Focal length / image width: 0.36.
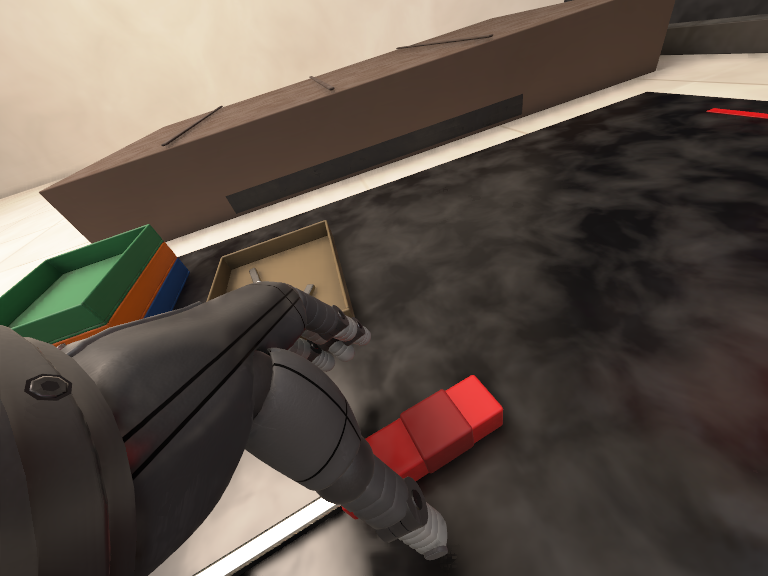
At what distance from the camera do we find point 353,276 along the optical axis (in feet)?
1.034

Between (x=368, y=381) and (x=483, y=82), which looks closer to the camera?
(x=368, y=381)

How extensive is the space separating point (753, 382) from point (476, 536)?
0.166 metres

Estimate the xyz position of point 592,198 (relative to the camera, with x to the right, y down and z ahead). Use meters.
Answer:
(0.220, -0.094, 0.315)

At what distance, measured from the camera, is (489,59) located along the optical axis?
52.6cm

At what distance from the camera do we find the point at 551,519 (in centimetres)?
13.7

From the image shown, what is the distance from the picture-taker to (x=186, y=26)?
5.371ft

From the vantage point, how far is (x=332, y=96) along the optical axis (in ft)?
1.638

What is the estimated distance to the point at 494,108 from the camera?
0.577 metres

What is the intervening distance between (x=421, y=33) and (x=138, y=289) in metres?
2.348

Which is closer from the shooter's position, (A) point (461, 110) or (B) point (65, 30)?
(A) point (461, 110)

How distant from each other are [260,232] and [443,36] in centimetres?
90.2

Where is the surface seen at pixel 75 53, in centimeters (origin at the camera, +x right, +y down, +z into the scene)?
(-164.4, -125.0, 159.2)

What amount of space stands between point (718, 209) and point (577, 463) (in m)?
0.270

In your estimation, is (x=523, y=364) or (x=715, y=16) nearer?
(x=523, y=364)

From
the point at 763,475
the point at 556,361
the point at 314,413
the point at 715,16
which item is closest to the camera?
the point at 314,413

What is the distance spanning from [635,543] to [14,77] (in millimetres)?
2813

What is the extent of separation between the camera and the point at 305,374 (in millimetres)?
76

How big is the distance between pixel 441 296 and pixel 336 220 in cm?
22.9

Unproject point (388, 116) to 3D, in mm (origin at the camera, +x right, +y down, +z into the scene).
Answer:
(8, -309, 538)

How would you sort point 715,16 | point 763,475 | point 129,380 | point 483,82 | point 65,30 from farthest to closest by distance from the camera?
1. point 65,30
2. point 715,16
3. point 483,82
4. point 763,475
5. point 129,380

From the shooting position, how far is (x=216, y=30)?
1.676m

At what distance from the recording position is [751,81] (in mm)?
466
